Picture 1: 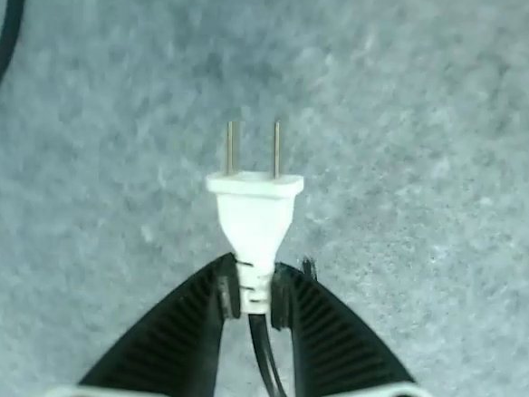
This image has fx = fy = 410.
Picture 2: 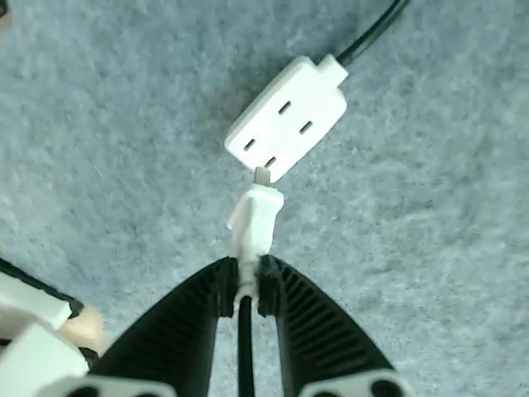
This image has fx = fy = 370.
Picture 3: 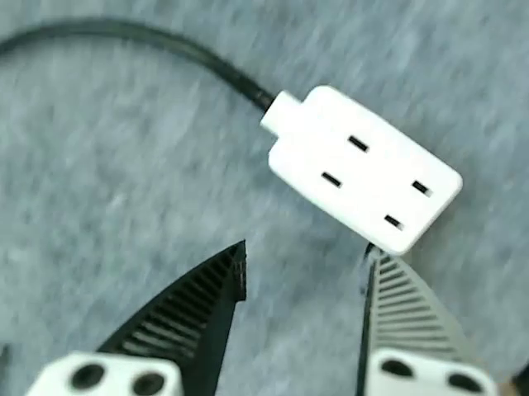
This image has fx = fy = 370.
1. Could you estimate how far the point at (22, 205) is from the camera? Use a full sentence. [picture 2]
The depth of the point at (22, 205) is 20.0 cm.
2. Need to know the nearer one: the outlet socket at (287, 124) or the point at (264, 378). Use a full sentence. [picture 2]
Of the outlet socket at (287, 124) and the point at (264, 378), the lower depth value goes to the outlet socket at (287, 124).
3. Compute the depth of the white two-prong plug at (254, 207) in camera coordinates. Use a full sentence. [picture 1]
By my estimate, the white two-prong plug at (254, 207) is 10.8 cm from the camera.
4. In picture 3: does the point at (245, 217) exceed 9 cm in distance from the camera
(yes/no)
Yes
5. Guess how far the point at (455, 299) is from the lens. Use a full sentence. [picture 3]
From where the picture was taken, the point at (455, 299) is about 13.0 cm away.
